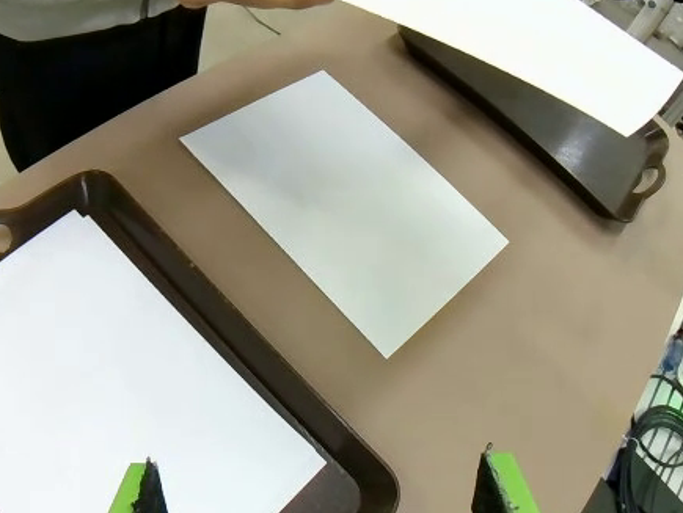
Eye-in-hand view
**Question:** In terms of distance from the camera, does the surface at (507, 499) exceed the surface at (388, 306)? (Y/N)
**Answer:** N

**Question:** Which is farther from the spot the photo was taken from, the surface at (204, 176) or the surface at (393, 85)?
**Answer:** the surface at (393, 85)

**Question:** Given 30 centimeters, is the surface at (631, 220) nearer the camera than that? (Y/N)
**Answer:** N

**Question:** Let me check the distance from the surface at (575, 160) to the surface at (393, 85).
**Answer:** 26.1 centimeters

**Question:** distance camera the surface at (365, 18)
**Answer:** 74.5 centimeters

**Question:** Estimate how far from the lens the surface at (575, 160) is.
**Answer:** 70.7 centimeters

